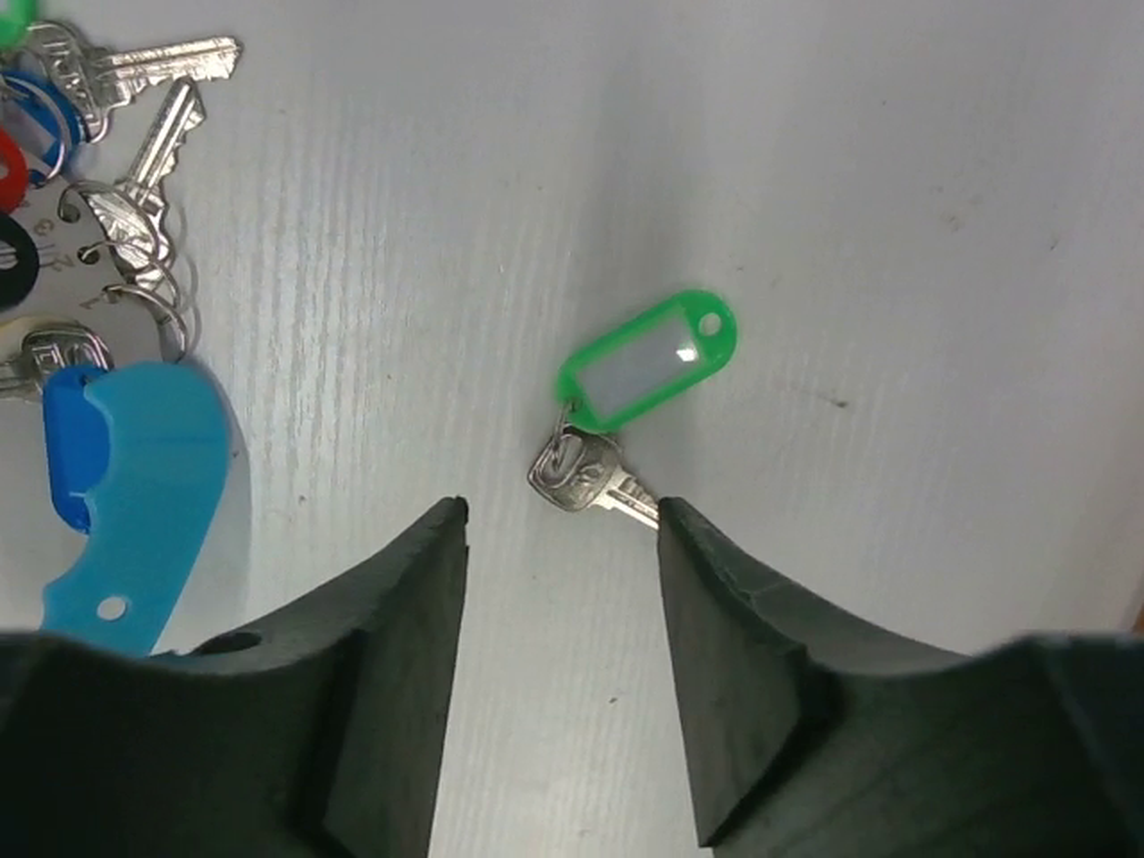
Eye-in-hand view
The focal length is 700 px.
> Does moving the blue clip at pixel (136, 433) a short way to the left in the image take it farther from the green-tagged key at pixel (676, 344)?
yes
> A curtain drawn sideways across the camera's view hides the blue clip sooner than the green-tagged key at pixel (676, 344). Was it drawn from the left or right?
left
